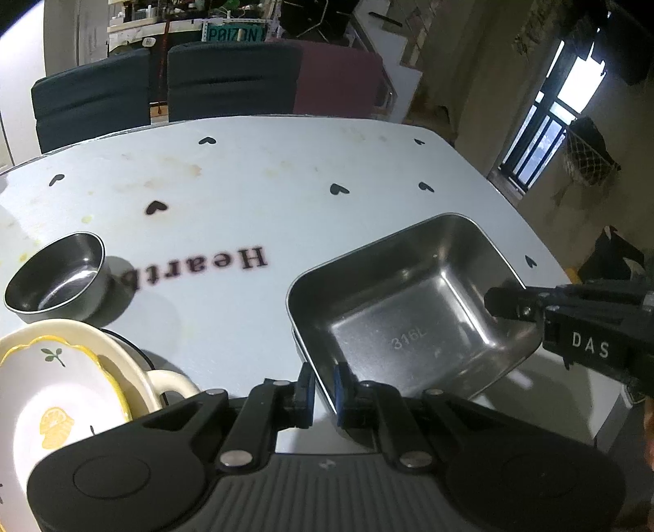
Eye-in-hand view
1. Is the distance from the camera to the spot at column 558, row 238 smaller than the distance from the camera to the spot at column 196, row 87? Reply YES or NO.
NO
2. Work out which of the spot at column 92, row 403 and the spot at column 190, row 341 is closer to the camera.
spot at column 92, row 403
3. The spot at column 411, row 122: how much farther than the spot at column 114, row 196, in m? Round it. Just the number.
1.85
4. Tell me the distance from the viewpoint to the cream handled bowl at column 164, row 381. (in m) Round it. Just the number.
0.14
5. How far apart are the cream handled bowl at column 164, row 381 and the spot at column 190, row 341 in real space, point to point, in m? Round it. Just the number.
0.08
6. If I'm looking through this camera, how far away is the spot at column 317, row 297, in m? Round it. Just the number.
0.19
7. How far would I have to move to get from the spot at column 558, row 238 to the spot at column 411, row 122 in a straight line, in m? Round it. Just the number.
1.46
